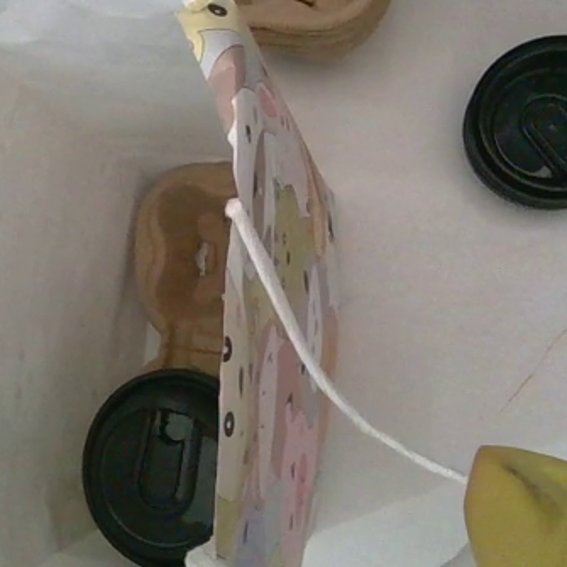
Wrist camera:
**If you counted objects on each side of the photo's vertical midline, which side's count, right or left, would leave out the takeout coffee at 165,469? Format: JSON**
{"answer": "right"}

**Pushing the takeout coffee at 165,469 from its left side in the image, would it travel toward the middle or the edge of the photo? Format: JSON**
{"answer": "the middle"}

